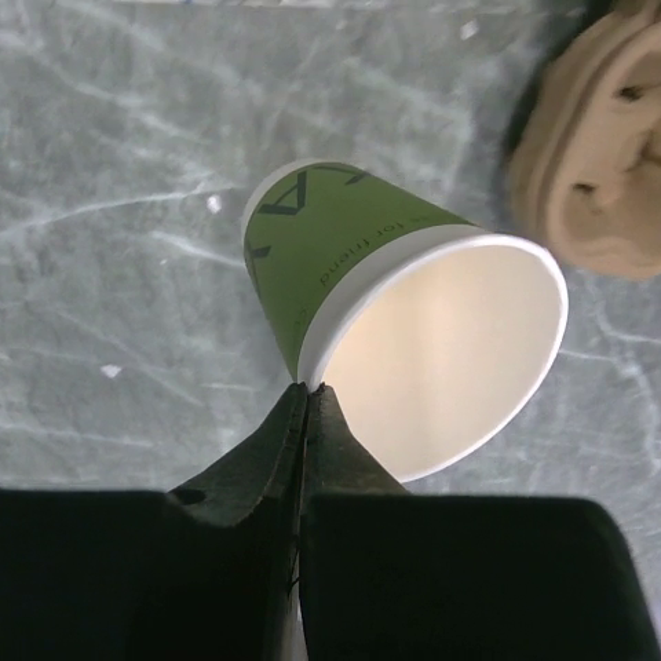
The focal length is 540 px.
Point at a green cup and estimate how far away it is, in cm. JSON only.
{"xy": [427, 316], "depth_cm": 19.2}
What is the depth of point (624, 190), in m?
0.281
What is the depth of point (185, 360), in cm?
29.8
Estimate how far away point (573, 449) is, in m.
0.438
